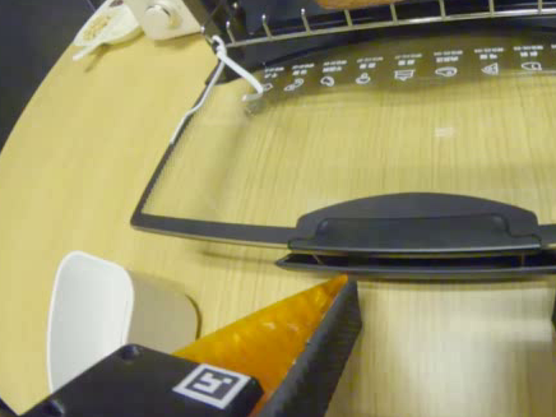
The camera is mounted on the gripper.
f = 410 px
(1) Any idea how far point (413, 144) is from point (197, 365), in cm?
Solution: That's roughly 14.8 centimeters.
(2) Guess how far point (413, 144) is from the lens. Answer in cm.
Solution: The camera is 18.4 centimeters from point (413, 144).
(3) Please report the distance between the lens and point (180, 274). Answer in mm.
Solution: Roughly 225 millimeters from the viewpoint.
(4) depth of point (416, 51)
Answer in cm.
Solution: Depth: 19.2 centimeters.
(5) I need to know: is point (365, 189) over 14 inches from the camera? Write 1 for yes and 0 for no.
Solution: 0
